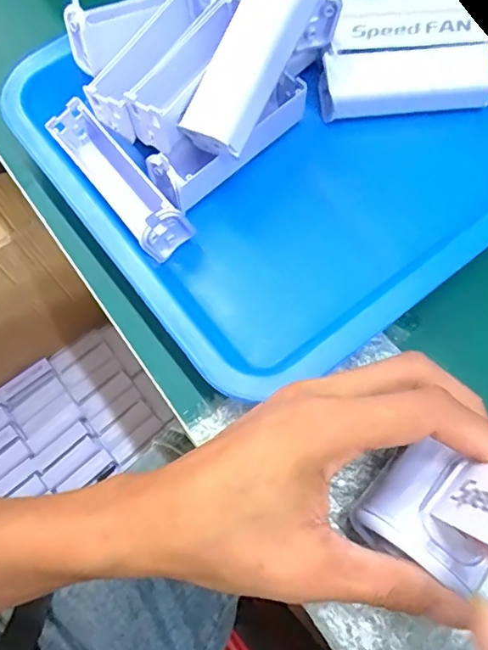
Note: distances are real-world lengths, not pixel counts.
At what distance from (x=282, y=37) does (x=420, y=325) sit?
0.168 m

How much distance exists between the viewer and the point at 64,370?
96.3 cm

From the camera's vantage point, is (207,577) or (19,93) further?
(19,93)

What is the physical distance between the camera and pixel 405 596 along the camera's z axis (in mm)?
198

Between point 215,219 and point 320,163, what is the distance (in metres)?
0.082

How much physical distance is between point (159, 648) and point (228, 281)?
290mm

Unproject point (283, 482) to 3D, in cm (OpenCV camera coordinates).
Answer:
(1.5, 5.9, 19.7)

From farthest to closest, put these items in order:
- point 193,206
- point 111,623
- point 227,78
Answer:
point 111,623 → point 193,206 → point 227,78

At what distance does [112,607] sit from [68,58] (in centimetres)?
38.2

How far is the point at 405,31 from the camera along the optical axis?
1.107ft

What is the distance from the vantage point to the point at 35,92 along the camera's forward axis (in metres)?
0.323

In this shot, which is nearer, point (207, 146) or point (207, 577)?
point (207, 577)

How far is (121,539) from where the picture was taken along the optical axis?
0.217 metres

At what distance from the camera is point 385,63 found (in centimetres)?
32.9

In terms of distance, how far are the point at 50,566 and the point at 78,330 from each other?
760 millimetres

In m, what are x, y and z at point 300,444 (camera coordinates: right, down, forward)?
(0.021, 0.044, 0.195)

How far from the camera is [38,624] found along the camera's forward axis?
0.378 meters

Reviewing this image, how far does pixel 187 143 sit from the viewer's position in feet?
0.998

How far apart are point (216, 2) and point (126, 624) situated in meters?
0.421

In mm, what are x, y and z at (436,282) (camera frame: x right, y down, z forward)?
(97, -22, 270)

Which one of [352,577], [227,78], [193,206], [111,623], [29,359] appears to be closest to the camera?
[352,577]

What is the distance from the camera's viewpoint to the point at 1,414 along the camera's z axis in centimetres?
92.0
